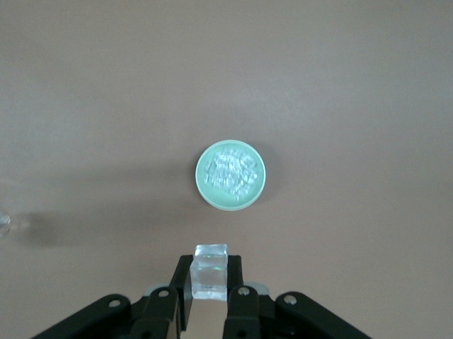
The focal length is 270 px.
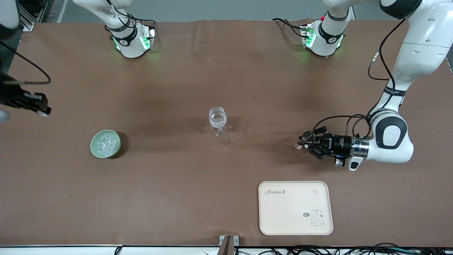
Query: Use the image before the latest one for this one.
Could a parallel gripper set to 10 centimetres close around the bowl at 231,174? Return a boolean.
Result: False
